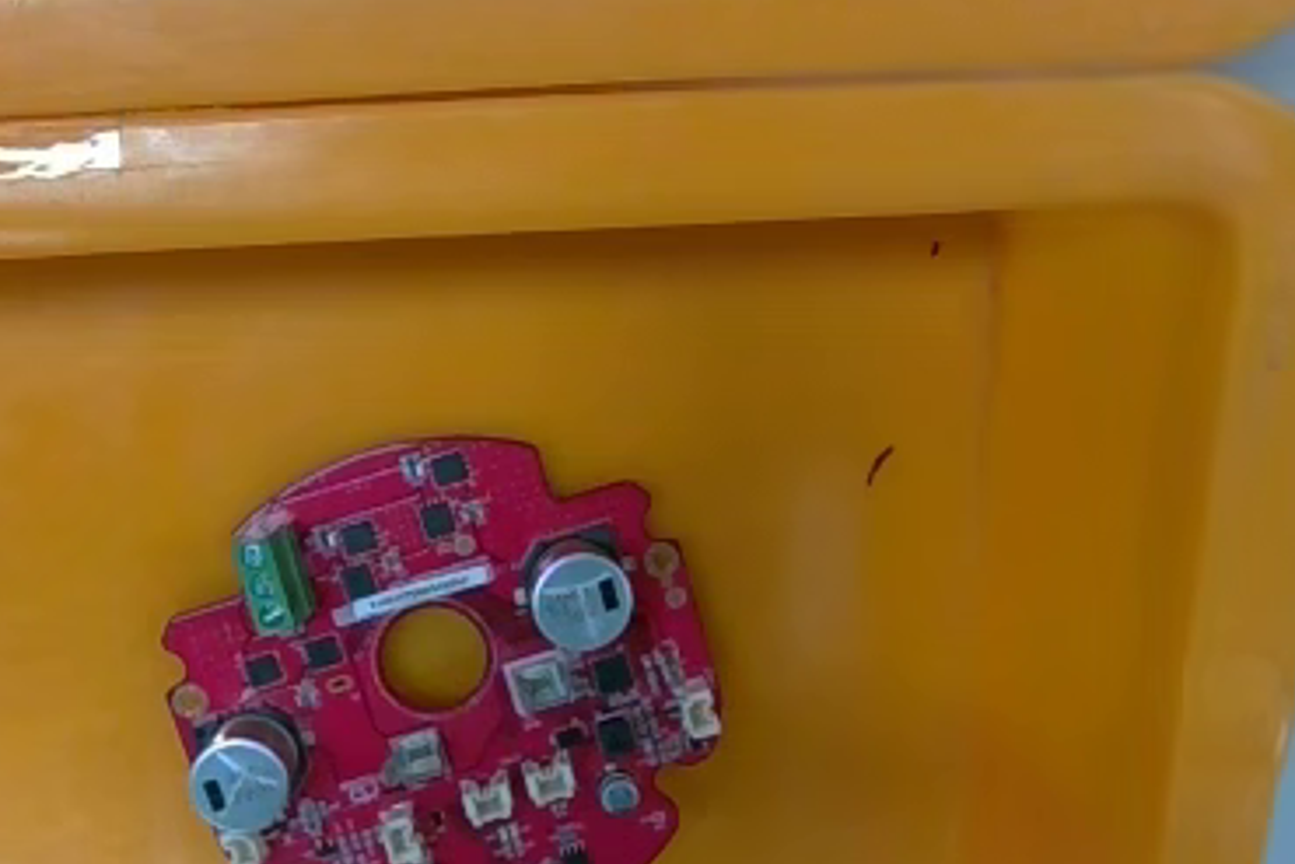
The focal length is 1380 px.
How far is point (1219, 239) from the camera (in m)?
0.169
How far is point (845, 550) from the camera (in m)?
0.245
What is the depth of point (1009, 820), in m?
0.246
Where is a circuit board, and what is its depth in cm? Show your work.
Location: (288, 722)
Opposite edges: (191, 759), (700, 632)
Apparent span = √((700 − 191)² + (759 − 632)²) = 525 px
True span ≈ 8.7 cm
Distance from the camera = focal length × true span ÷ apparent span = 1380 × 8.7 ÷ 525 = 22.9 cm
